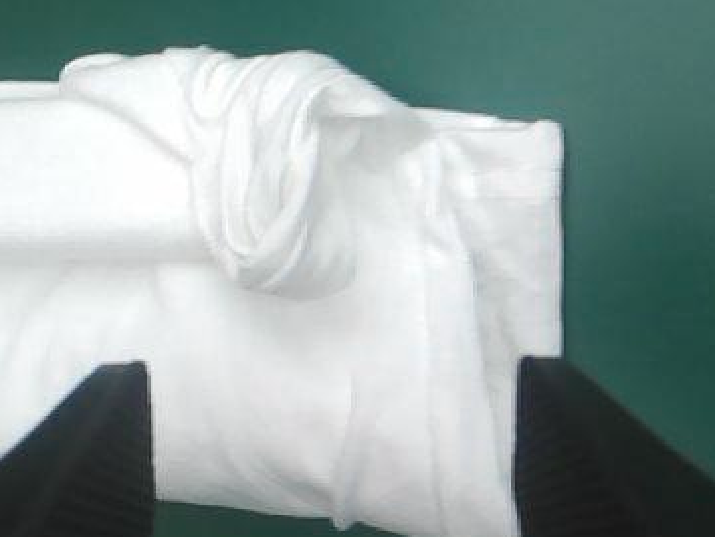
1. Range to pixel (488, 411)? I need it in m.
About 0.246 metres
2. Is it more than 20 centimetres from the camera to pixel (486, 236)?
Yes
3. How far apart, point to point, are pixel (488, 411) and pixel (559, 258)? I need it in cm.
About 4.3 centimetres
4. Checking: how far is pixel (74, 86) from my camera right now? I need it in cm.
About 27.8 centimetres
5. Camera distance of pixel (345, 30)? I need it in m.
About 0.273 metres
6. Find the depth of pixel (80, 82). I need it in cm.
About 27.6 centimetres
